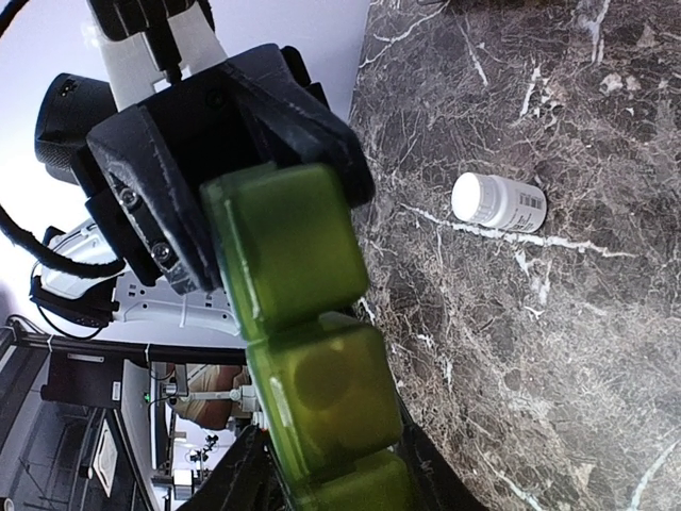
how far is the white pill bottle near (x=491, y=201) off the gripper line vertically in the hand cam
Should be 33 millimetres up.
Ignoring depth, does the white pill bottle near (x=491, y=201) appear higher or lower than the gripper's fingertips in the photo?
The white pill bottle near (x=491, y=201) is higher in the photo.
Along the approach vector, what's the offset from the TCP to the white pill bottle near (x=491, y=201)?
About 124 millimetres.
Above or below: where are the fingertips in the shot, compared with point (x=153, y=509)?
The fingertips appear above point (x=153, y=509) in the shot.
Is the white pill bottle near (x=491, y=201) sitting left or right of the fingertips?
Right!
